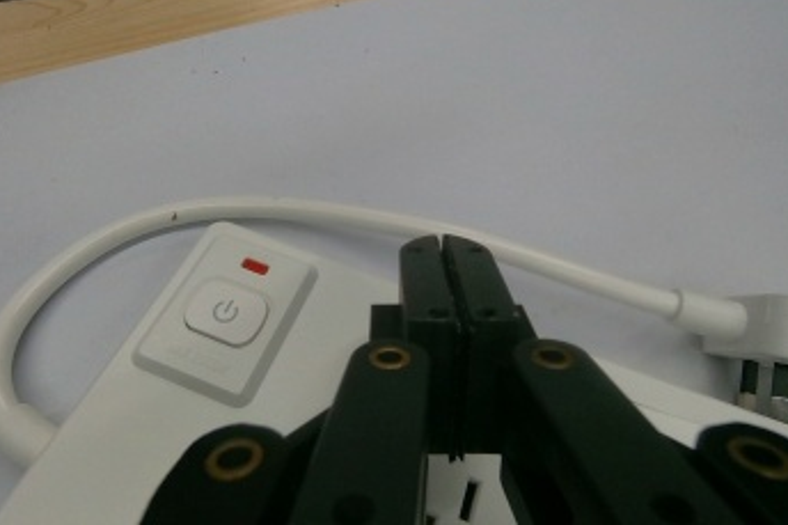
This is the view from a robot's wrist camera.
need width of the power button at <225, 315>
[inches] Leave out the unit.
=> 0.7
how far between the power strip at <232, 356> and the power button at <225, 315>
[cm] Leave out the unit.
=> 1.0
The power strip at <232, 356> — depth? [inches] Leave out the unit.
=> 4.3
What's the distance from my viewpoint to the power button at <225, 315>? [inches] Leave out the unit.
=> 4.5
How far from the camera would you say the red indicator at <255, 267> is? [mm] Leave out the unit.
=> 123
